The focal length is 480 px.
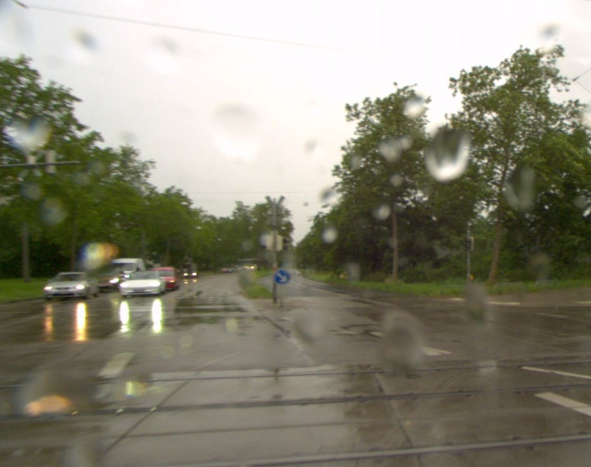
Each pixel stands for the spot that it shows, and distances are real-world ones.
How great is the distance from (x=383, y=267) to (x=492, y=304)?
28.1m

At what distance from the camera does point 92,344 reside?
1135cm

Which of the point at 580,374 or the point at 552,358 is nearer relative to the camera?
the point at 580,374

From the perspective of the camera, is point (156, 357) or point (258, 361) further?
point (156, 357)

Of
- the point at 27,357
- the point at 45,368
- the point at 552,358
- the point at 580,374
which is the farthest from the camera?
the point at 27,357

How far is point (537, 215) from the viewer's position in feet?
104

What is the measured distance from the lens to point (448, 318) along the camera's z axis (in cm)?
1488

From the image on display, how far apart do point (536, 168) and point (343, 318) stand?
15.6 meters

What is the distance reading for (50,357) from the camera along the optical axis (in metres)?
9.96

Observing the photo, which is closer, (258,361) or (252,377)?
(252,377)

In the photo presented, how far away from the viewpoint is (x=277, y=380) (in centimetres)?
719

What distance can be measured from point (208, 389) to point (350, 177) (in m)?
28.7

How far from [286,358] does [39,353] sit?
493 cm

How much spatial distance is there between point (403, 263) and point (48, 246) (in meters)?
47.8

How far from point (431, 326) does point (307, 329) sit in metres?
3.64

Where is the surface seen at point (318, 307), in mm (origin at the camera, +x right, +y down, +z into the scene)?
(1107, 2911, 19081)

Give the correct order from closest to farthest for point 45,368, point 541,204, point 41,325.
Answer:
point 45,368, point 41,325, point 541,204

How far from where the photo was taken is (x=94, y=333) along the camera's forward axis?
44.6ft

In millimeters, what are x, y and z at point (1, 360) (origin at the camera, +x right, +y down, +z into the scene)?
(-4931, 2304, 9898)

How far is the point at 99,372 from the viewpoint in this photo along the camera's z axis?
8.46m

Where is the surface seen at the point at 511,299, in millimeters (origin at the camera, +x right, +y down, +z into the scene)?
(10640, 3168, 21501)

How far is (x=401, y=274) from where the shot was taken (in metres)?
38.9

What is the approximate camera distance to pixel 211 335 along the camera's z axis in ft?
39.7
